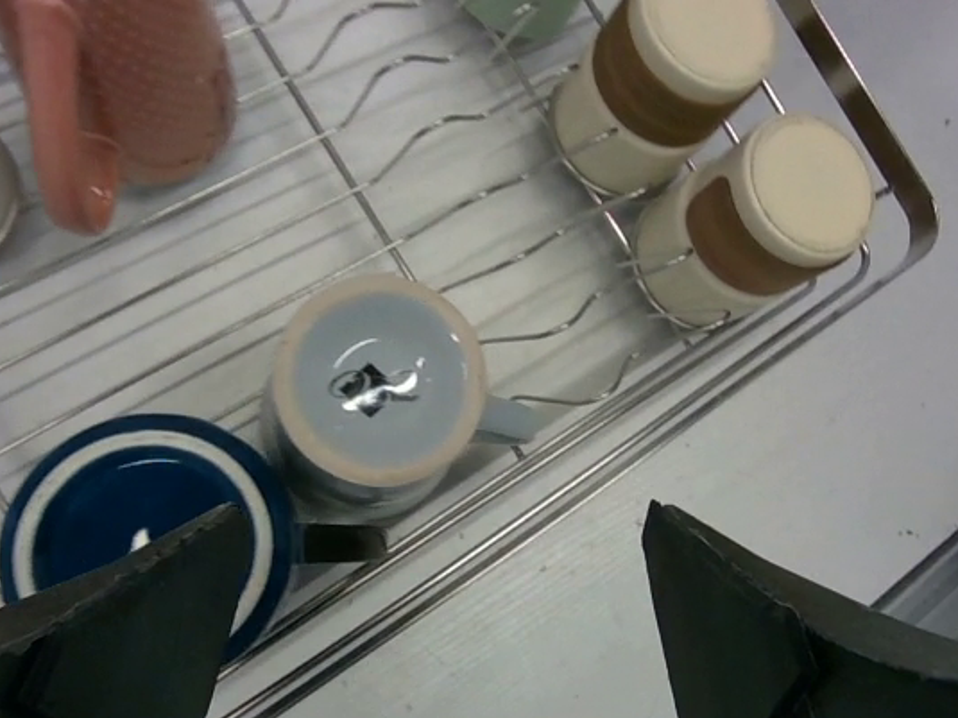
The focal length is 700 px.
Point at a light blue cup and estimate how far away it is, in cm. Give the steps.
Position in the image: (373, 401)
Edges: (285, 473), (471, 331)
Apparent span = √((471 - 285)² + (473 - 331)²) = 234 px
True span ≈ 7.6 cm
Distance = focal length · true span / apparent span = 700 · 7.6 / 234 = 22.7 cm
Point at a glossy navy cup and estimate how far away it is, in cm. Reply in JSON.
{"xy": [131, 478], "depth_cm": 20.3}
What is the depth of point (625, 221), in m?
0.378
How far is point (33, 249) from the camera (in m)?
0.305
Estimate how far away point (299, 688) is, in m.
0.311
